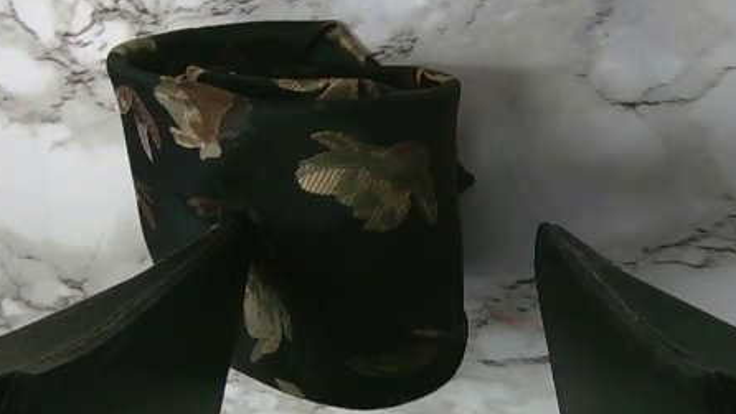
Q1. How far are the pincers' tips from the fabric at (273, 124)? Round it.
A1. around 4 cm

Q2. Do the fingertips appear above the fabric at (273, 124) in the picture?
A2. no

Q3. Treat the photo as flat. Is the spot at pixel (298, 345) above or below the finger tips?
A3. below

